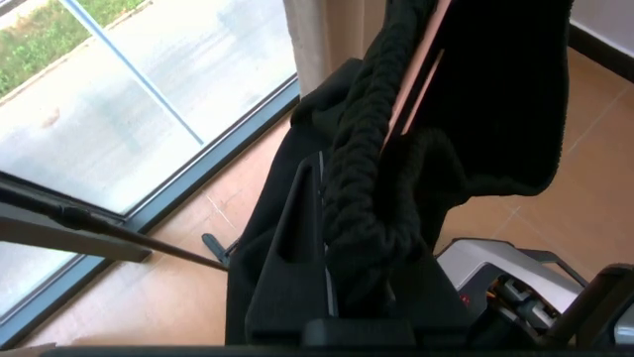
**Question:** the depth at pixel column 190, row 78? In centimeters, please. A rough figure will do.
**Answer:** Close to 108 centimetres.

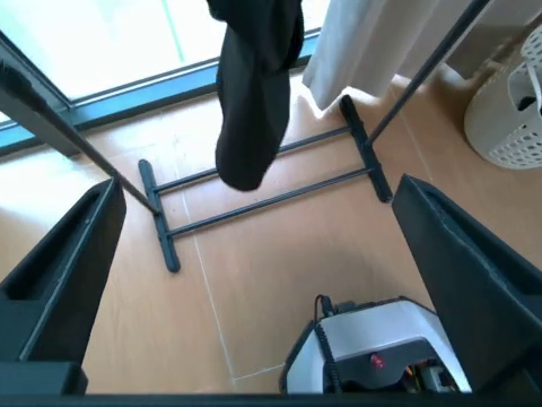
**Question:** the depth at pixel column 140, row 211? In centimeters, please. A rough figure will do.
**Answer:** Close to 125 centimetres.

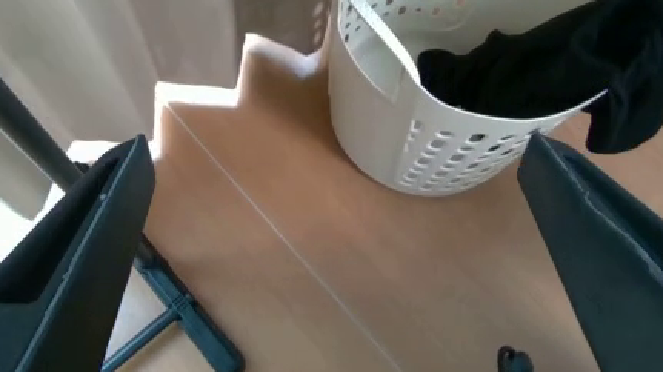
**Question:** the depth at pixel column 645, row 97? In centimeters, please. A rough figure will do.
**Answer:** Close to 64 centimetres.

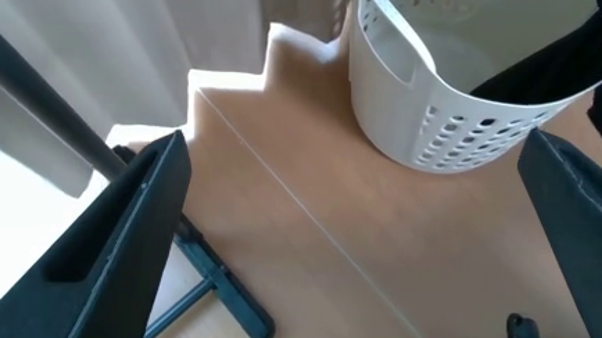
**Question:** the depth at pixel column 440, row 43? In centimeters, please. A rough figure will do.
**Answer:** Close to 90 centimetres.

